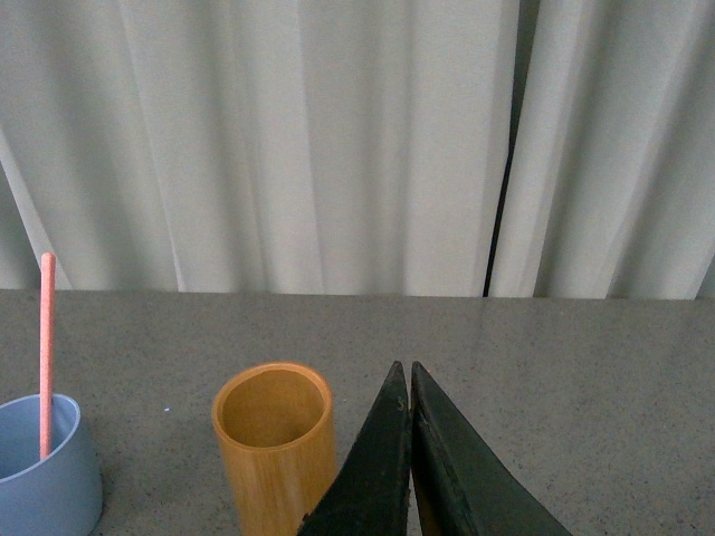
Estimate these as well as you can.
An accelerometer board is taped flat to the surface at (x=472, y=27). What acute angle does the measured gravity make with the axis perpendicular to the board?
87 degrees
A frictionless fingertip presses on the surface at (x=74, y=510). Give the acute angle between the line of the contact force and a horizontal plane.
6 degrees
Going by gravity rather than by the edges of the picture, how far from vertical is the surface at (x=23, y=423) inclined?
13 degrees
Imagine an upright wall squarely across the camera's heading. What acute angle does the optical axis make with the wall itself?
61 degrees
